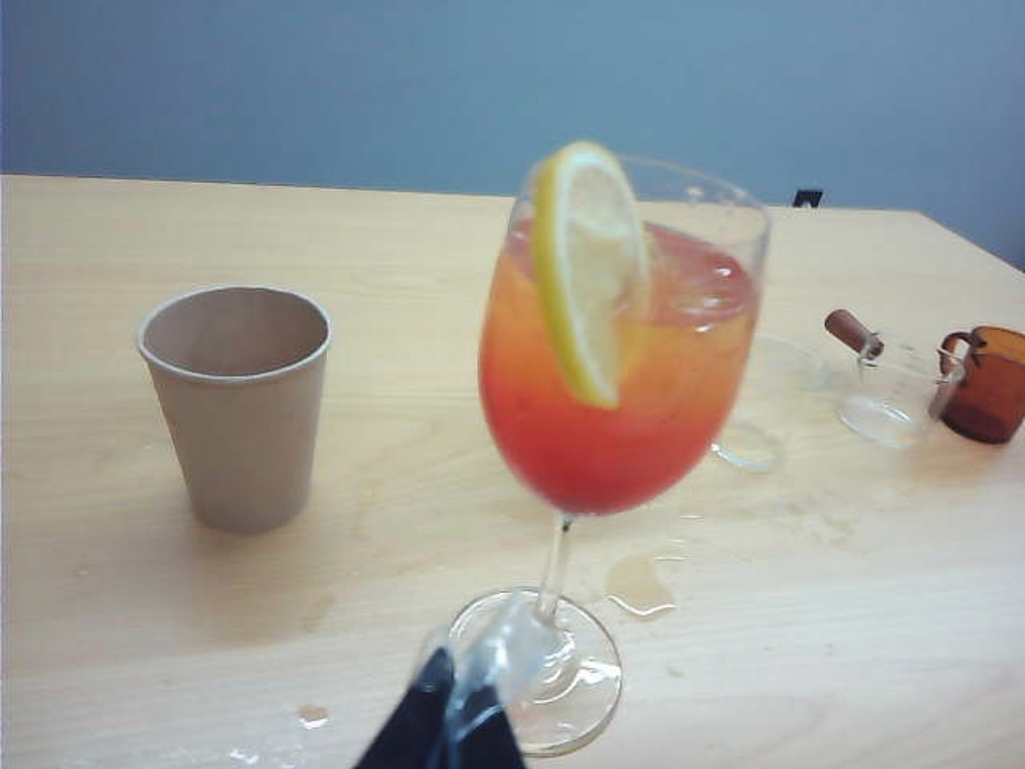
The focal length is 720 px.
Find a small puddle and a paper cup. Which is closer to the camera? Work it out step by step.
Small puddle: at (641, 580), depth ~ 34.4 cm
Paper cup: at (241, 401), depth ~ 28.1 cm
Depths: 28.1 < 34.4
Closer: paper cup
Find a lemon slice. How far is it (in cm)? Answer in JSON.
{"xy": [585, 273], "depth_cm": 16.2}
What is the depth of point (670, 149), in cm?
196.6
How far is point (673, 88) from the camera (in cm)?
187.0
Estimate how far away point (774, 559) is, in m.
0.368
